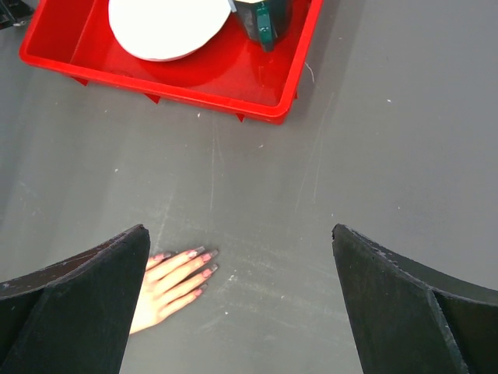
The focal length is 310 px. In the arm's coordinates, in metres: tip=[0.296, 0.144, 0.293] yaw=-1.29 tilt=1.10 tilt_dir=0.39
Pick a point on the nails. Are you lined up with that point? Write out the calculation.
Nails: at (208, 256)
Where the gripper would land if it went straight down: (286, 248)
Offset right in the picture ≈ -0.107 m
Offset up in the picture ≈ -0.012 m
Picture right, in the arm's axes = (cos(yaw), sin(yaw)) = (cos(-1.29), sin(-1.29)) = (0.277, -0.961)
Picture up, in the arm's axes = (-sin(yaw), cos(yaw)) = (0.961, 0.277)
Move = offset right × picture right + offset up × picture up = -0.107 × (0.277, -0.961) + (-0.012) × (0.961, 0.277) = (-0.041, 0.100) m
New position = tip + move = (0.296, 0.144) + (-0.041, 0.100) = (0.255, 0.244) m
Length of the move = √((-0.041)² + 0.100²) = 0.108 m
Lined up (within 0.02 m)? 0.108 ≥ 0.02, so no
